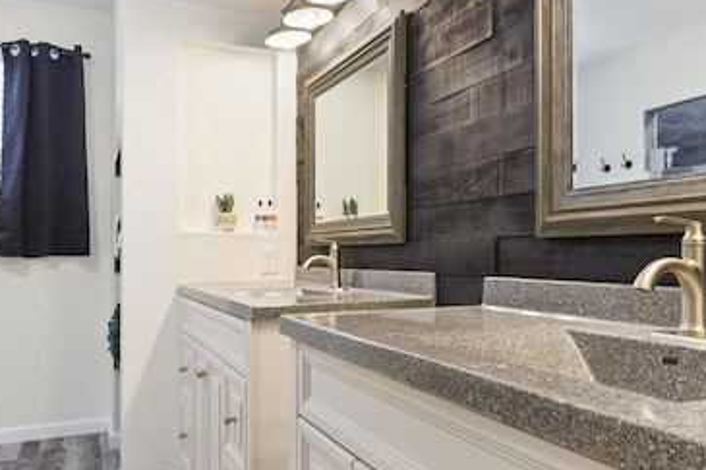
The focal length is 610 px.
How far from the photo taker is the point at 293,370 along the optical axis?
4.10 feet

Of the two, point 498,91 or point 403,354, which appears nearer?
point 403,354

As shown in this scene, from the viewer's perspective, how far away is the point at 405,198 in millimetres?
1921

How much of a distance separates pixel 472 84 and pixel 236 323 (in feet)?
2.97

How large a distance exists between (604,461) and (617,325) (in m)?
0.66

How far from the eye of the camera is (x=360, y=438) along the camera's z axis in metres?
0.96

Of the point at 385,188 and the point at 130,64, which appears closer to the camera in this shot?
the point at 385,188

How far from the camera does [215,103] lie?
2910 millimetres

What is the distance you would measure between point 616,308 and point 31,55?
11.2ft

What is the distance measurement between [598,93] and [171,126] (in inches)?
78.8

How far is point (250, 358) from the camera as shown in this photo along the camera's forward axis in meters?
1.55

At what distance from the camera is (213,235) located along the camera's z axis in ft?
9.22

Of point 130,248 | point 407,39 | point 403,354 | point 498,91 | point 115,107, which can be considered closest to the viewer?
point 403,354

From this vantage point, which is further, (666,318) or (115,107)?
(115,107)

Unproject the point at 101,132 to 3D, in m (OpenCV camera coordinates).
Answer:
(-1.44, -0.58, 3.65)

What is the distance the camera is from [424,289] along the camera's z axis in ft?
5.89

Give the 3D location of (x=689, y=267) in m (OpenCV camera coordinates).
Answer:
(0.52, 0.05, 0.92)

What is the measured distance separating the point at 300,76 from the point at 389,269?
1242mm

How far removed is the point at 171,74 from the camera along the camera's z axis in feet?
9.15

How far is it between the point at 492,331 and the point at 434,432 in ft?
1.08

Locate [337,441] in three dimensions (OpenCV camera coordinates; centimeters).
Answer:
(-3, 36, 103)

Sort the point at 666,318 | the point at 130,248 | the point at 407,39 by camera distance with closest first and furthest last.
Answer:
the point at 666,318 → the point at 407,39 → the point at 130,248

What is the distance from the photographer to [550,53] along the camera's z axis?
1330mm
